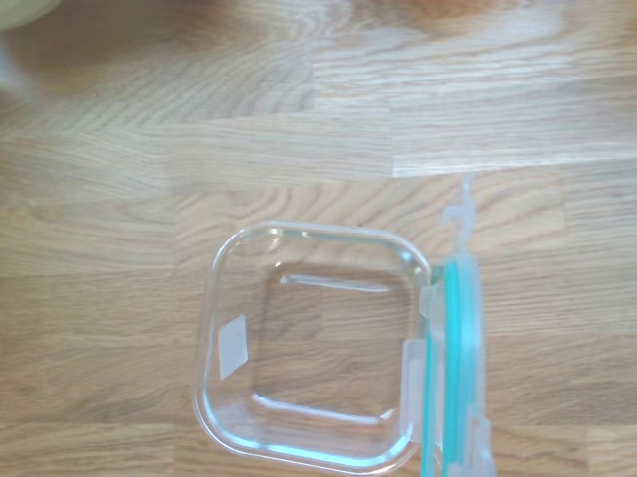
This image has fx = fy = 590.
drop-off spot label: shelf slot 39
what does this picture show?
a clear square food container with a teal-edged lid propped against its side on a wooden surface.
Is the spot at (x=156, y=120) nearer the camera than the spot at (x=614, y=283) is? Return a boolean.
false
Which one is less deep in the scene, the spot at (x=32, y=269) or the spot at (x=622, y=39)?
the spot at (x=622, y=39)
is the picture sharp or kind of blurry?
it's a bit soft and blurry, though the main shapes are still easy to make out.
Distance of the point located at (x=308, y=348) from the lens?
37.5 centimetres
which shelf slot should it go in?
slot 39
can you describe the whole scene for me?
an empty clear container with rounded corners sits on a light wood surface, with a small white label on its left side. a clear lid with a teal seal stands on edge along its right side. some blurry objects are partly visible along the top edge.
